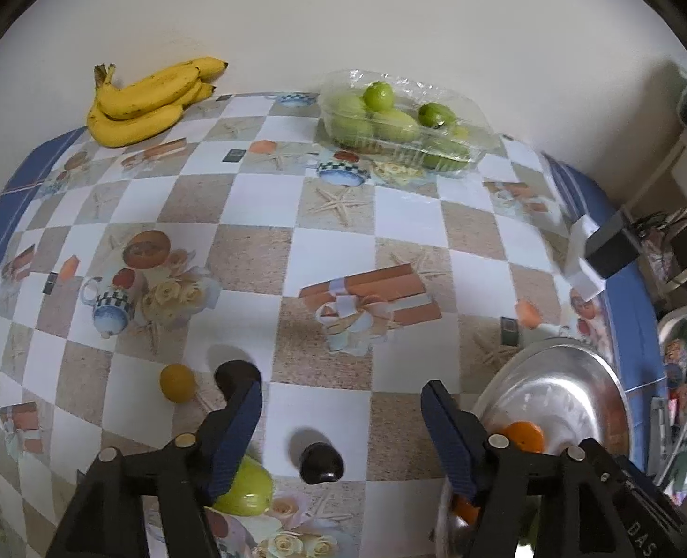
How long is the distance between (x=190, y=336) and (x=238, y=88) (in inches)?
14.54

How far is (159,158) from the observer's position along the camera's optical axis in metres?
0.266

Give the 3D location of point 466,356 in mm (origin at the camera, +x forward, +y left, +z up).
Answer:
(196, -92, -56)

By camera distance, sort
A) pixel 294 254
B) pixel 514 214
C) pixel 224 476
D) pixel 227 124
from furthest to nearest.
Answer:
pixel 227 124, pixel 514 214, pixel 294 254, pixel 224 476

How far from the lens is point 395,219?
248 mm

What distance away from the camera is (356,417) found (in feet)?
0.558

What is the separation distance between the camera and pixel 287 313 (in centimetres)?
19.8

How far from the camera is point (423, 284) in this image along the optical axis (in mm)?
221

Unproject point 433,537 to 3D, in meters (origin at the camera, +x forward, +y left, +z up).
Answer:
(0.130, -0.064, -0.174)

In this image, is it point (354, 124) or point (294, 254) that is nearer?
point (294, 254)

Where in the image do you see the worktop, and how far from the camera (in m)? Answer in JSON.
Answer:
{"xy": [250, 257], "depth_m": 0.215}

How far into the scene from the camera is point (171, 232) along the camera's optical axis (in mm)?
220

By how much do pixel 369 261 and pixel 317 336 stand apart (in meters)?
0.073

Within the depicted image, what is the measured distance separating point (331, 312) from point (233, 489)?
0.433ft

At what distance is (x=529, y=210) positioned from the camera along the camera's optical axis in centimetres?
28.9

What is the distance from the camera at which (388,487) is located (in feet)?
0.489

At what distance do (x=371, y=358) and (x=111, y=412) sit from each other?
0.661ft
